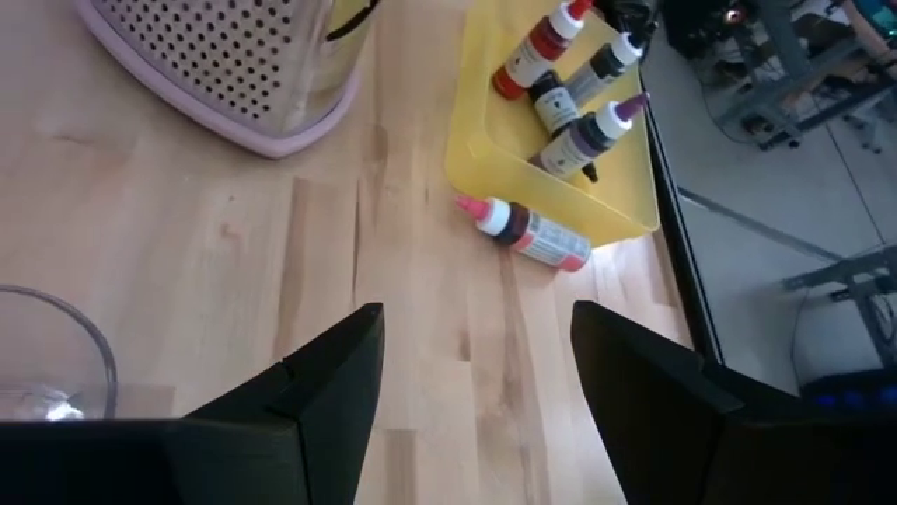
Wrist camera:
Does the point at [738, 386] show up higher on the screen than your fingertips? no
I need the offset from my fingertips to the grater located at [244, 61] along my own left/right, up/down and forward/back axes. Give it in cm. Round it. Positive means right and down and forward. -11, -6, 16
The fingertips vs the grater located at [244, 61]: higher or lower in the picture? lower
